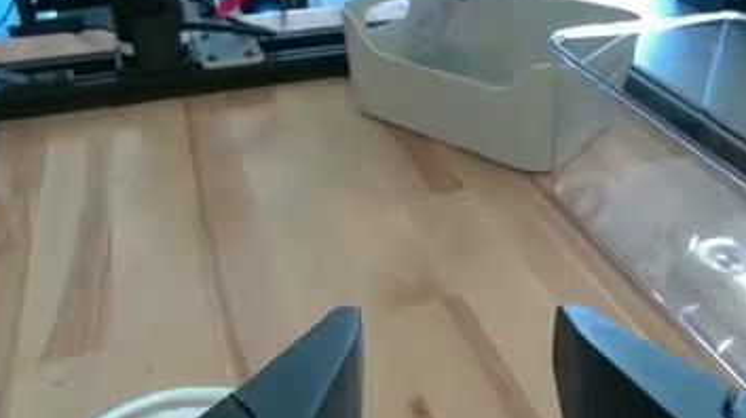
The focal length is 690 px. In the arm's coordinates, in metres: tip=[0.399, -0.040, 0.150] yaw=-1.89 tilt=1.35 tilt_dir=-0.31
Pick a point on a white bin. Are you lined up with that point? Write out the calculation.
White bin: at (470, 89)
Where the gripper would land if lowered straight down: below the picture
Error right in the picture ≈ 0.027 m
Error up in the picture ≈ 0.350 m
Picture right, in the arm's axes = (cos(yaw), sin(yaw)) = (cos(-1.89), sin(-1.89)) = (-0.314, -0.949)
Picture up, in the arm's axes = (-sin(yaw), cos(yaw)) = (0.949, -0.314)
Move = error right * picture right + error up * picture up = 0.027 * (-0.314, -0.949) + 0.350 * (0.949, -0.314) = (0.324, -0.136) m
New position = tip + move = (0.399, -0.040) + (0.324, -0.136) = (0.723, -0.176) m
Distance to move = sqrt(0.324^2 + (-0.136)^2) = 0.351 m
Lined up (within 0.02 m)? 0.351 >= 0.02, so no
